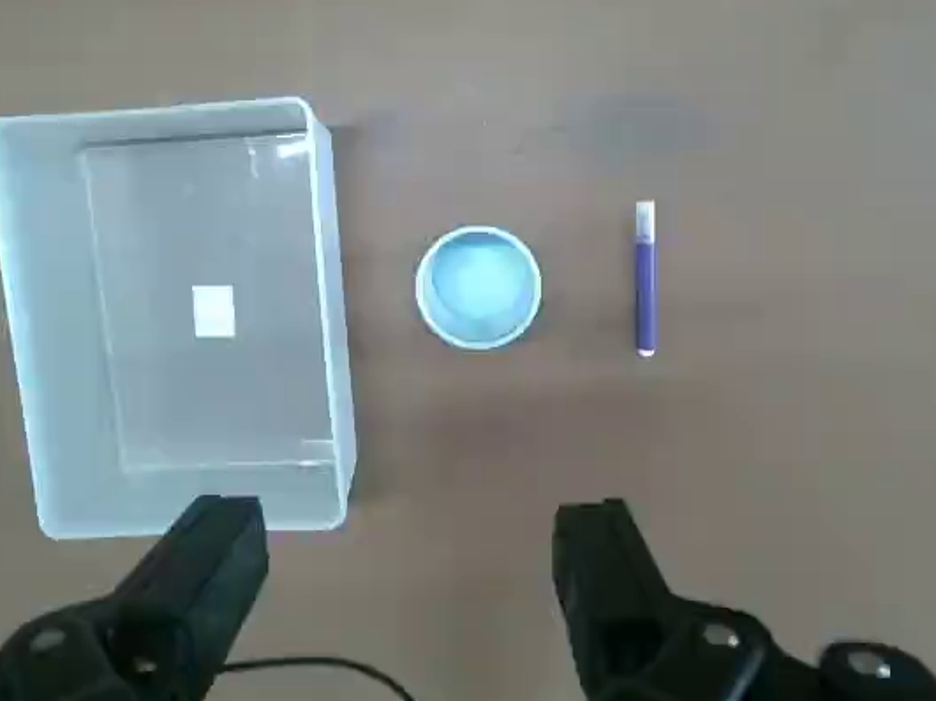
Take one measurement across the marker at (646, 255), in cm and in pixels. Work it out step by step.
Physical size ≈ 13.2 cm
Opposite edges: (646, 201), (646, 356)
Size in pixels = 356 - 201 = 155 px
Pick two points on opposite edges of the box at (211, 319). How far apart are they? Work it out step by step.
Physical size ≈ 25.2 cm
Opposite edges: (11, 335), (343, 309)
Size in pixels = sqrt((343 - 11)^2 + (335 - 309)^2) = 333 px
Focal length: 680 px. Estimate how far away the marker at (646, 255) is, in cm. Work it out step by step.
Distance from the camera = focal length * physical size / size in pixels = 680 * 13.2 / 155 = 57.9 cm
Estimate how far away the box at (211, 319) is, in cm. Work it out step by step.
Distance from the camera = focal length * physical size / size in pixels = 680 * 25.2 / 333 = 51.5 cm
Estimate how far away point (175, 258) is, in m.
0.59
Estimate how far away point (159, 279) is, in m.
0.59
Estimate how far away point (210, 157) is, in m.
0.58
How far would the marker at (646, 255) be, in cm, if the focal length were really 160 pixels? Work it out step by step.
Distance from the camera = focal length * physical size / size in pixels = 160 * 13.2 / 155 = 13.6 cm
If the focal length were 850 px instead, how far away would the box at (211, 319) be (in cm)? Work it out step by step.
Distance from the camera = focal length * physical size / size in pixels = 850 * 25.2 / 333 = 64.3 cm
